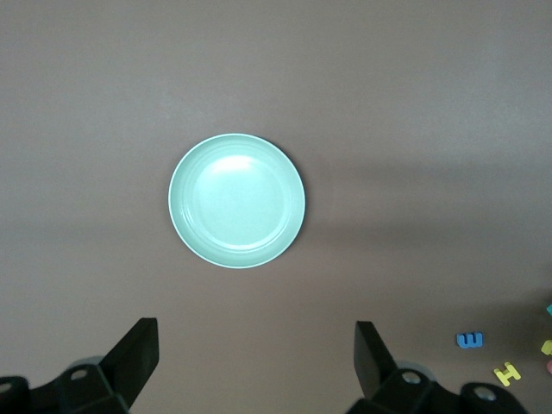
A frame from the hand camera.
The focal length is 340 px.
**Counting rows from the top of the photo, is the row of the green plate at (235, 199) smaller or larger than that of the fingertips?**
smaller

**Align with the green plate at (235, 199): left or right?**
left

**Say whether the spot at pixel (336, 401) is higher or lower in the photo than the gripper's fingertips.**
lower

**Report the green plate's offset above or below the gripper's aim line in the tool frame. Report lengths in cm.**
up 5 centimetres

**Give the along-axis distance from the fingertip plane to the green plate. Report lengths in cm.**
35 centimetres

